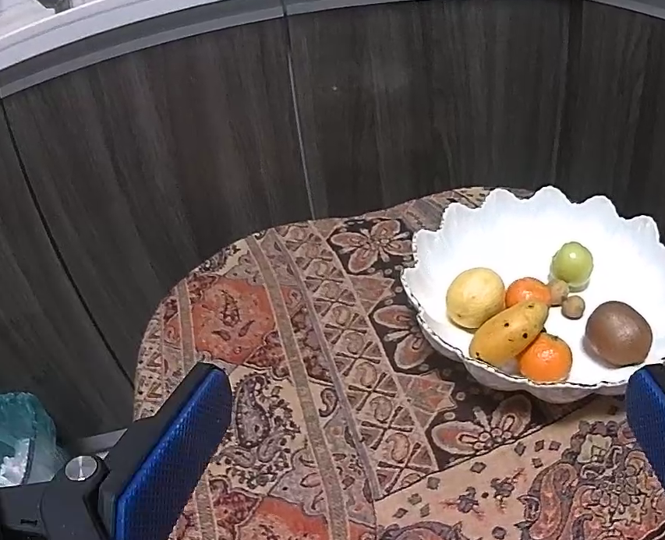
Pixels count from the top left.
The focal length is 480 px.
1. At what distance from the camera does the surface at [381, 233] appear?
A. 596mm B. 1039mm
A
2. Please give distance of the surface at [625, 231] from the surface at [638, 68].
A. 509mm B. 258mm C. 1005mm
B
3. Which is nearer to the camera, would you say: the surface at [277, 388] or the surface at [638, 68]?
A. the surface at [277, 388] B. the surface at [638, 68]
A
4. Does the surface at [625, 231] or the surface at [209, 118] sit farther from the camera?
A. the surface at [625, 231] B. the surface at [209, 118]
B
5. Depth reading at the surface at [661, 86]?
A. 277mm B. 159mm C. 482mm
C
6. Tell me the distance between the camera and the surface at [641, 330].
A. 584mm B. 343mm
B
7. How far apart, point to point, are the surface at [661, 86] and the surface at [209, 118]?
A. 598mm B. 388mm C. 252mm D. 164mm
A
